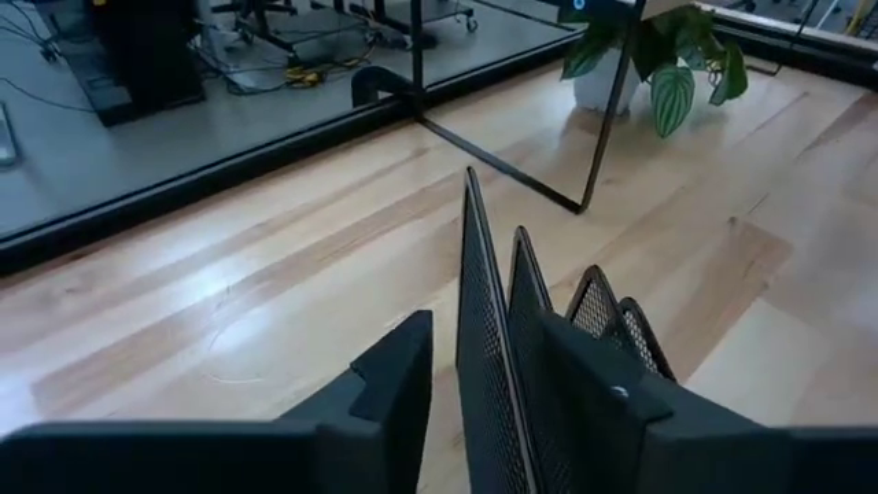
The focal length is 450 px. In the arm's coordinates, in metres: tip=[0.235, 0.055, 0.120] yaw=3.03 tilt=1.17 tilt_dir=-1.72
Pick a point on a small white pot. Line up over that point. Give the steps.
Small white pot: pixel (598, 87)
Spot straight below the gripper: below the picture
Gap right in the picture: about 0.149 m
Gap up in the picture: about 0.360 m
Picture right, in the arm's axes = (cos(yaw), sin(yaw)) = (cos(3.03), sin(3.03)) = (-0.994, 0.111)
Picture up, in the arm's axes = (-sin(yaw), cos(yaw)) = (-0.111, -0.994)
Move = gap right * picture right + gap up * picture up = 0.149 * (-0.994, 0.111) + 0.360 * (-0.111, -0.994) = (-0.188, -0.341) m
Target = tip + move = (0.235, 0.055) + (-0.188, -0.341) = (0.047, -0.286) m
Length of the move = sqrt((-0.188)^2 + (-0.341)^2) = 0.389 m
Lined up to begin with (within 0.02 m)? 0.389 >= 0.02, so no
